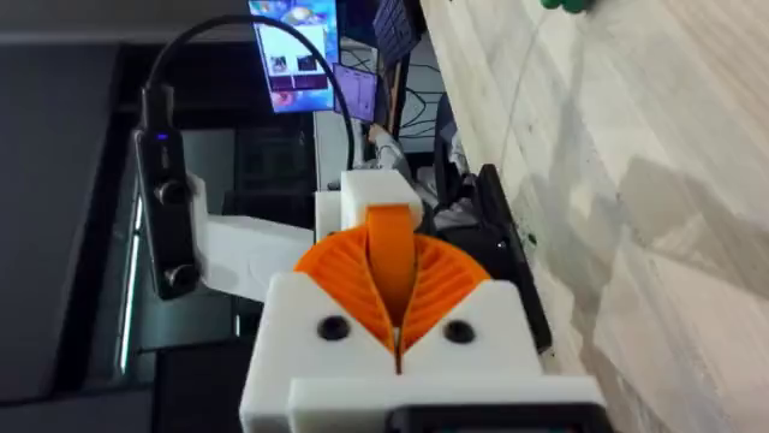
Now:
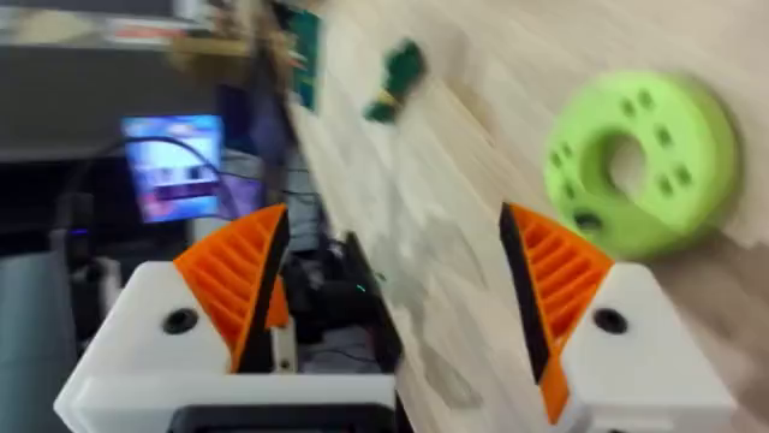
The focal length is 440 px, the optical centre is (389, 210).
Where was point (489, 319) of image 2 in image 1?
[745, 371]
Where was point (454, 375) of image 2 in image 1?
[640, 408]
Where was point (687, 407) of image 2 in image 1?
out of view
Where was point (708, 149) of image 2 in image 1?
out of view
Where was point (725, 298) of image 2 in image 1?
out of view
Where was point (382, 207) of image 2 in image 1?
[544, 139]
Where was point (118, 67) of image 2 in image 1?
out of view
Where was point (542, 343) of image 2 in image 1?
on the gripper
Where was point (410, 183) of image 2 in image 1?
[603, 111]
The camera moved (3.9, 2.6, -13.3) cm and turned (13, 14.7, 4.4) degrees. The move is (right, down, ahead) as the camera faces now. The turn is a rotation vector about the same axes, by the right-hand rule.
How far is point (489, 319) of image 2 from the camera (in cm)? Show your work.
In image 1: (745, 371)
Lens distortion: small
With the camera's turn undone = (745, 371) rotated by (-13, -14.7, -4.4) degrees = (625, 435)
Parallax in x = 625 - 489 = 136 px
Pixels from centre = 625 - 389 = 236 px
Depth = (focal length * move right - pixels from centre * move ahead) / parallax = (440 * 3.9 - 236 * (-13.3)) / 136 = (1716 - (-3138.8)) / 136 = 4854.8 / 136 = 35.7 cm
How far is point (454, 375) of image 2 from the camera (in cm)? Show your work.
In image 1: (640, 408)
Lens distortion: small
With the camera's turn undone = (640, 408) rotated by (-13, -14.7, -4.4) degrees = (546, 494)
Parallax in y = 494 - 375 = 119 px
Pixels from centre = 494 - 210 = 284 px
Depth = (focal length * move down - pixels from centre * move ahead) / parallax = (440 * 2.6 - 284 * (-13.3)) / 119 = (1144 - (-3777.2)) / 119 = 4921.2 / 119 = 41.4 cm
